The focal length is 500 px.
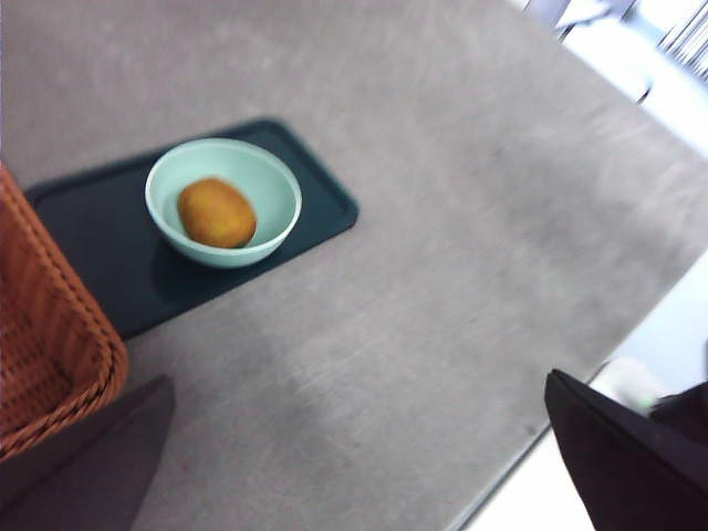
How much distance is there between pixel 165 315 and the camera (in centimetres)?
39.5

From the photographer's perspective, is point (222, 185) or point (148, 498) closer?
point (148, 498)

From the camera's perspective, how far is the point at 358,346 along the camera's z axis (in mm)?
430

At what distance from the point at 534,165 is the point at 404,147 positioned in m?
0.180

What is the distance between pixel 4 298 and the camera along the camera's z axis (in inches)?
14.15

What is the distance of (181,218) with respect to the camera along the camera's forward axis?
1.375ft

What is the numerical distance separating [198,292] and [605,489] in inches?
14.45

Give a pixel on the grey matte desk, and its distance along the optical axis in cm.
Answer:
(465, 276), 50.9 cm

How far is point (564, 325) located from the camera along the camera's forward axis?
1.672 ft

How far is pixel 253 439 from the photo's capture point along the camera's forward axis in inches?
14.36

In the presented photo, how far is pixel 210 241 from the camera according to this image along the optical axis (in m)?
0.407

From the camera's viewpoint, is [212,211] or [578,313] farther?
[578,313]

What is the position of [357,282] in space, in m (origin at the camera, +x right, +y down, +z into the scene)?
(-0.004, 0.015, 0.468)

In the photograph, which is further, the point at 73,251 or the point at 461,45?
the point at 461,45

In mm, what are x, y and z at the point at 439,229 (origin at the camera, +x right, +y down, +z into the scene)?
(83, -39, 535)

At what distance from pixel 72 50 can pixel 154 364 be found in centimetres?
37.1

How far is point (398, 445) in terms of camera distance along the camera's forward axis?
15.47 inches

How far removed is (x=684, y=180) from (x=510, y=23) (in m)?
0.382
